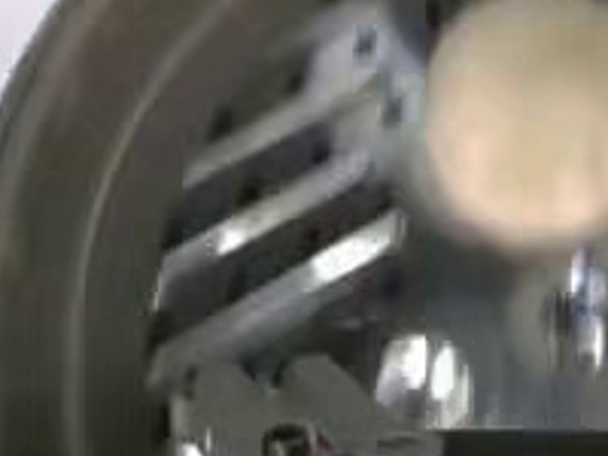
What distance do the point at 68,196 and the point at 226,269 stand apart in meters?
0.052

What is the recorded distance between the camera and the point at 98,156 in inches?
11.80

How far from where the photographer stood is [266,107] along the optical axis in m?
0.318

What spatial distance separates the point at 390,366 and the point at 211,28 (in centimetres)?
11.7

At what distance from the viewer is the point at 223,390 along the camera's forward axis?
184 mm

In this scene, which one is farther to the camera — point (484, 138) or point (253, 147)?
point (253, 147)

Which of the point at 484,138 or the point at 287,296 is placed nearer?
the point at 484,138

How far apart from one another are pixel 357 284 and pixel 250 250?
33 millimetres

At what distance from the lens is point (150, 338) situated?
313 mm

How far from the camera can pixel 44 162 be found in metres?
0.266

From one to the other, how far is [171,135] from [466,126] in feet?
0.311

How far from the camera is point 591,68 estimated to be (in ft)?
0.853

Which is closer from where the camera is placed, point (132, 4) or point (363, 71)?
point (132, 4)

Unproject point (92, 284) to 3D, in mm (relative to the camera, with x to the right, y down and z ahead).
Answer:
(-57, 15, 307)

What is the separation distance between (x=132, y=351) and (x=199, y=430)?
0.140 metres

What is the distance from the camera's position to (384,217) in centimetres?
31.0

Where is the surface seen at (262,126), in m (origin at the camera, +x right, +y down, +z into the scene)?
(-0.012, -0.032, 0.318)

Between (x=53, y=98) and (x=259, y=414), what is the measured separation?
0.384 feet

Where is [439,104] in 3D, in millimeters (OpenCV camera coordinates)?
(38, -35, 281)

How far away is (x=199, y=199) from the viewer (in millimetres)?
317

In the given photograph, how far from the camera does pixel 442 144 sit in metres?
0.282
